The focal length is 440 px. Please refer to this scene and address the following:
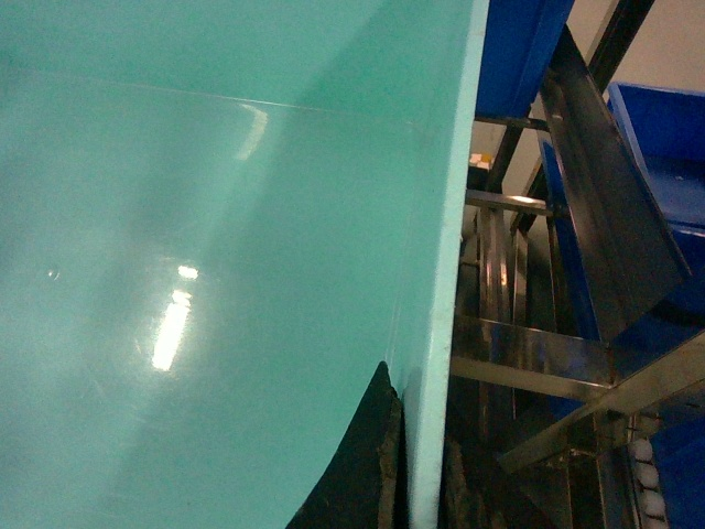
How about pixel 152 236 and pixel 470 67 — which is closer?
pixel 470 67

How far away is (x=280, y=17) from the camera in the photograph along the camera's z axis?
0.175m

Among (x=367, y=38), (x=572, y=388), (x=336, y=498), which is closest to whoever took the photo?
(x=336, y=498)

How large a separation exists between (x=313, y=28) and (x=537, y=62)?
1.735 ft

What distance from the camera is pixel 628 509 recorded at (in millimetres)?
610

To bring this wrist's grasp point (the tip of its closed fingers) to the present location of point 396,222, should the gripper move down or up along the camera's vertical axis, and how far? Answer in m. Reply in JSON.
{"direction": "up", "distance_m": 0.045}

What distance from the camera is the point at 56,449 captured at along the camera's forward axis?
0.159 meters

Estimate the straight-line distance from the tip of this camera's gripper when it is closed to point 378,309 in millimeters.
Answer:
78

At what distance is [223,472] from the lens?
155 mm

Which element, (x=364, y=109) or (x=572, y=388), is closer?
(x=364, y=109)

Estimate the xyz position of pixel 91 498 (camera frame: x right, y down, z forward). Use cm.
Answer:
(-9.3, 7.7, 15.2)

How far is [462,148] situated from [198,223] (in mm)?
144

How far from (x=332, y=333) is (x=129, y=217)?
0.343ft

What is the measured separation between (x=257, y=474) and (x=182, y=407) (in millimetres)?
37

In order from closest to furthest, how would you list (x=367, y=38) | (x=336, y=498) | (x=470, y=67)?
(x=336, y=498) < (x=470, y=67) < (x=367, y=38)

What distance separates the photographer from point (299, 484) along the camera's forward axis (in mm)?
154

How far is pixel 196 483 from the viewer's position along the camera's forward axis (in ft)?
0.504

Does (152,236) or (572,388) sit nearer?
(152,236)

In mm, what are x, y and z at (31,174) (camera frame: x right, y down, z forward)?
(-152, -46, 203)

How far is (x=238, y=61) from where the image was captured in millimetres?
198

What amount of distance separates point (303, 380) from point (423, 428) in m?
0.102

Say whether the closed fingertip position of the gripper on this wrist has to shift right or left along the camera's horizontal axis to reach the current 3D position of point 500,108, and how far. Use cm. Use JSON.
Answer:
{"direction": "right", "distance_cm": 20.3}

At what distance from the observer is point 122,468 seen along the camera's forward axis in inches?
6.13

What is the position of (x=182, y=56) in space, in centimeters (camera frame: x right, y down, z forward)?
(-8.2, -9.9, 20.1)

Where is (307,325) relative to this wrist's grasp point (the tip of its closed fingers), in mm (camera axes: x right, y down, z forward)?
(-30, -2, 75)

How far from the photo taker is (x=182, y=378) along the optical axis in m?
0.168

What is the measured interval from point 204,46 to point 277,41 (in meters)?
0.035
